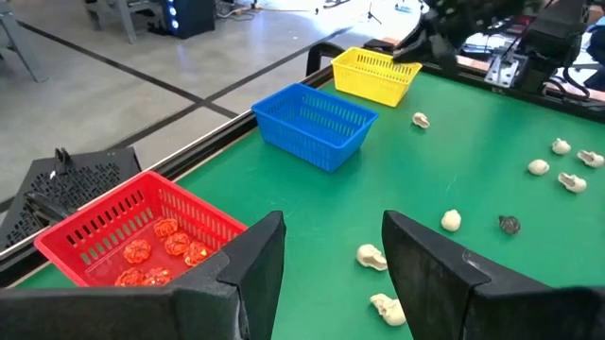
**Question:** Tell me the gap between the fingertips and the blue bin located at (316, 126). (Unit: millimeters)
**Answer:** approximately 419 mm

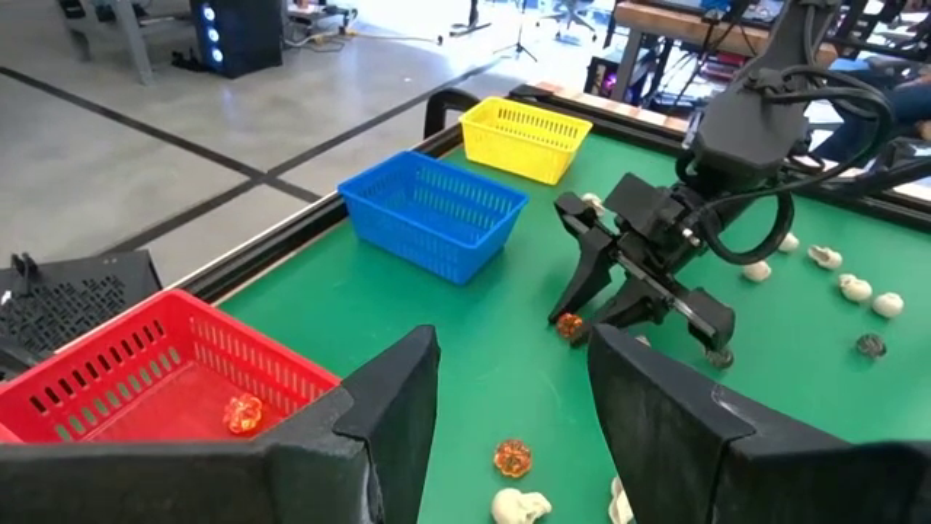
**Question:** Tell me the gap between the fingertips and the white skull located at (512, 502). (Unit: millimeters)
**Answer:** approximately 195 mm

